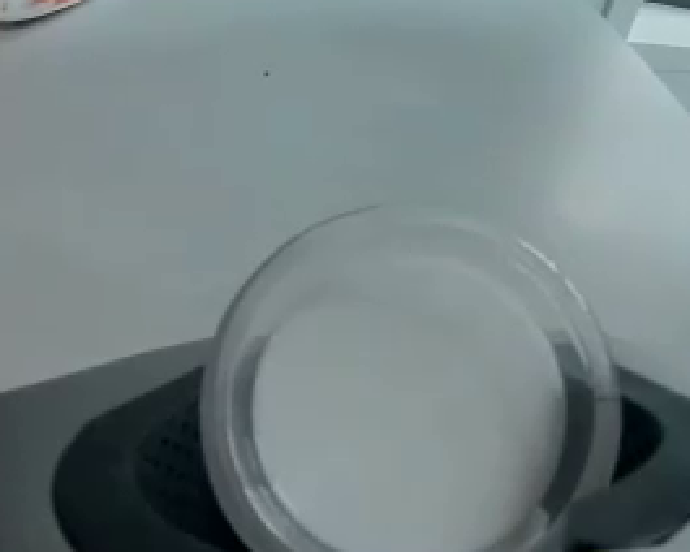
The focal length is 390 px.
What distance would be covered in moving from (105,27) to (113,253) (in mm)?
223

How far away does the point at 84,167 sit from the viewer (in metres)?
0.182

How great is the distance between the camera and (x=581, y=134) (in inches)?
7.02

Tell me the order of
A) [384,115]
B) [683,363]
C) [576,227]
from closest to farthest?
[683,363], [576,227], [384,115]

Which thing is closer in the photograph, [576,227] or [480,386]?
[480,386]

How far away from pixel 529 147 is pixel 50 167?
251 millimetres

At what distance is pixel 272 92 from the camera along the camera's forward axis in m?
0.203

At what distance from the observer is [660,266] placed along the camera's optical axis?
5.56 inches

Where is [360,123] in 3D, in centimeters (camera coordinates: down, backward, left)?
(-7.6, -18.8, -0.7)

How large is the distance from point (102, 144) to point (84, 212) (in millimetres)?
45

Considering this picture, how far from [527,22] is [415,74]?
0.412ft

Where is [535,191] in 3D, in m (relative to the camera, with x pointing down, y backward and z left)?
(-0.035, -0.163, -0.086)

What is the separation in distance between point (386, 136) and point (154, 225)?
0.375 ft

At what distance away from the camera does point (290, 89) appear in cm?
20.3

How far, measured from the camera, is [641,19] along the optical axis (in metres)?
0.845

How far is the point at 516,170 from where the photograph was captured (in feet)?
0.554

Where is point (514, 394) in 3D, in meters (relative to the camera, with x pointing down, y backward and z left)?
(0.025, -0.076, -0.032)

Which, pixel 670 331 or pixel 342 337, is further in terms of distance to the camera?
pixel 670 331

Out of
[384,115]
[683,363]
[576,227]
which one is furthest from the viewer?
[384,115]

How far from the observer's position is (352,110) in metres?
0.193

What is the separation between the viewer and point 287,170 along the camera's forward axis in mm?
176

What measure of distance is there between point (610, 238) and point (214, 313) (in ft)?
0.533
